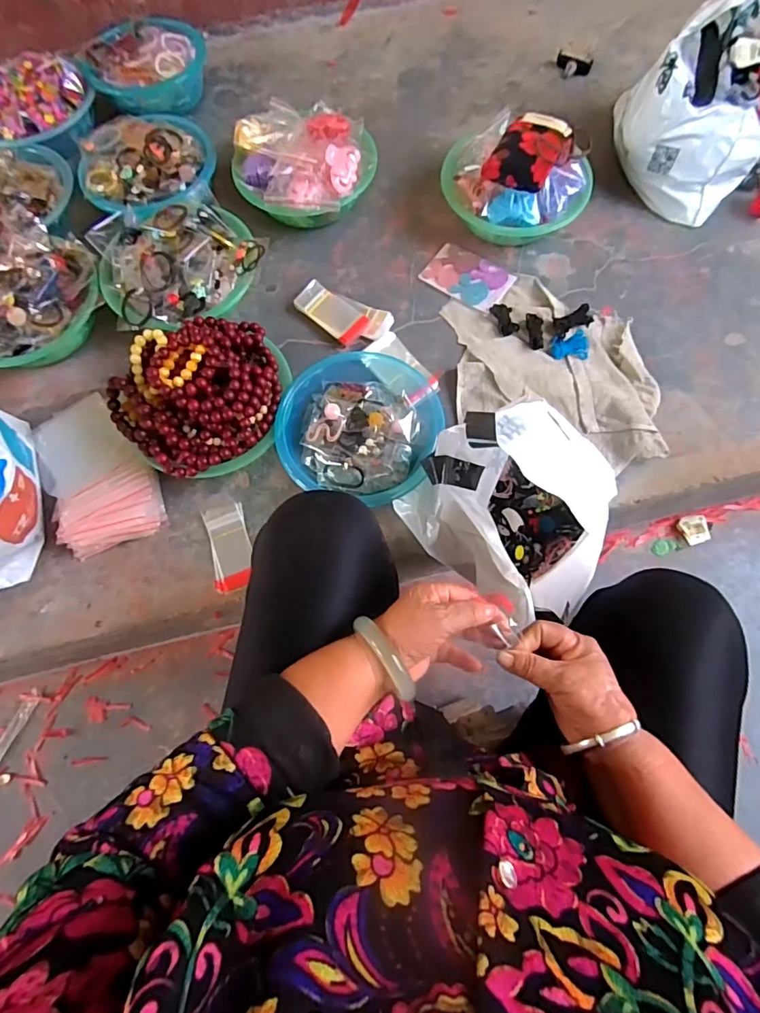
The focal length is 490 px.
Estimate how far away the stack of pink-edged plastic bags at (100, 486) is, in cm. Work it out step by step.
Edge pixels: (70, 407), (119, 544)
True span: about 20.9 cm
Apparent span = sqrt((119 - 70)^2 + (544 - 407)^2) = 145 px
Distance = focal length * true span / apparent span = 490 * 20.9 / 145 = 70.6 cm
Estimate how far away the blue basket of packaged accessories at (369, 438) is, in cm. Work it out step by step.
Edge pixels: (273, 426), (445, 426)
True span: about 24.5 cm
Apparent span = 445 - 273 = 172 px
Distance = focal length * true span / apparent span = 490 * 24.5 / 172 = 69.8 cm
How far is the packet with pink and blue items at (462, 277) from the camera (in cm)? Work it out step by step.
Edge pixels: (431, 260), (504, 296)
True span: about 13.7 cm
Apparent span = sqrt((504 - 431)^2 + (296 - 260)^2) = 81 px
Distance = focal length * true span / apparent span = 490 * 13.7 / 81 = 82.9 cm
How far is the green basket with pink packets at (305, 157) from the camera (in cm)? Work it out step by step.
Edge pixels: (231, 163), (378, 163)
True span: about 25.1 cm
Apparent span = 378 - 231 = 147 px
Distance = focal length * true span / apparent span = 490 * 25.1 / 147 = 83.7 cm
